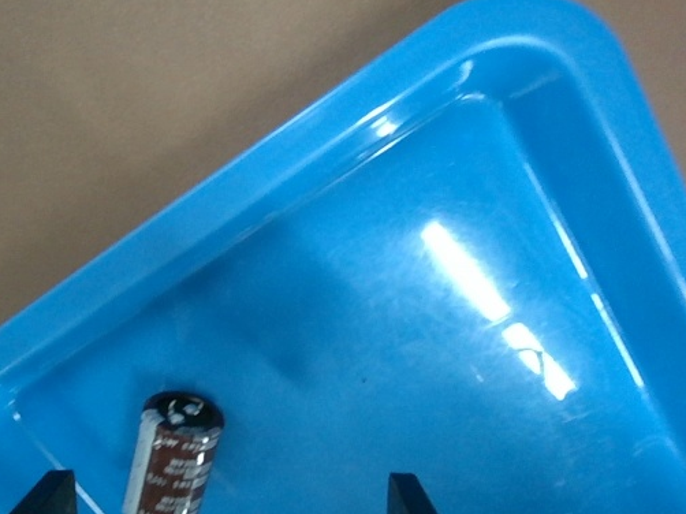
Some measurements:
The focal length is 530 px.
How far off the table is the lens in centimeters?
18.8 cm
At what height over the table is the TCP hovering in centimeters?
5.0 cm
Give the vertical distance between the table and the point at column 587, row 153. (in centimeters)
2.4 cm
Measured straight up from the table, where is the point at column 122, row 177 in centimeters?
0.0 cm
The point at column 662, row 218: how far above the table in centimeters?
3.2 cm
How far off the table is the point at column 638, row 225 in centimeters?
2.9 cm
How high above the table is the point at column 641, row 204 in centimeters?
3.1 cm
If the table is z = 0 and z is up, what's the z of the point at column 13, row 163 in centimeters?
0.0 cm
